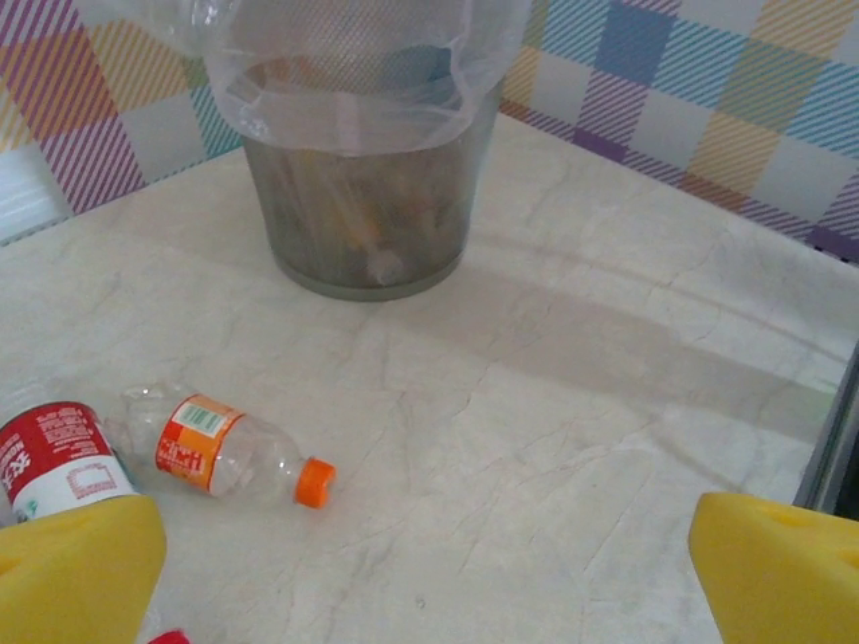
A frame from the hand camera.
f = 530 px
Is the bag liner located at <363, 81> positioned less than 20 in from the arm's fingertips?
yes
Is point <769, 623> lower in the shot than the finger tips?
yes
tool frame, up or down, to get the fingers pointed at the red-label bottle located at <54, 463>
down
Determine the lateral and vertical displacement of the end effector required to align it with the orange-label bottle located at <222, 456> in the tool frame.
5.1 in to the left and 6.0 in down
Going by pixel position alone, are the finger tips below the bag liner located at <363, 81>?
yes
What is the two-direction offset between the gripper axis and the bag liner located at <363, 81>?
1.5 in to the left and 2.6 in up
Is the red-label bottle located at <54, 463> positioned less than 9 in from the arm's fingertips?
no
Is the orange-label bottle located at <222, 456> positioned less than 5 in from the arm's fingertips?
no
